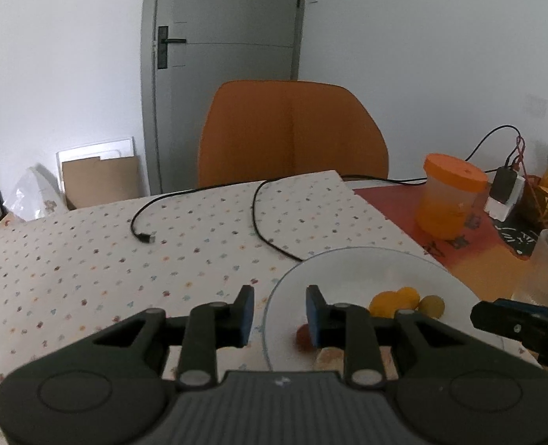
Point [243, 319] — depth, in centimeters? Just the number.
10.4
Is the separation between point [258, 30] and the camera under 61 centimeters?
No.
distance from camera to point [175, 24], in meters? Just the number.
1.177
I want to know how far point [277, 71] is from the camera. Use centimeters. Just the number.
152.3
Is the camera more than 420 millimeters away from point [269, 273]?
No.
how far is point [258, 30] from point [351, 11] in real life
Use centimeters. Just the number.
55.1
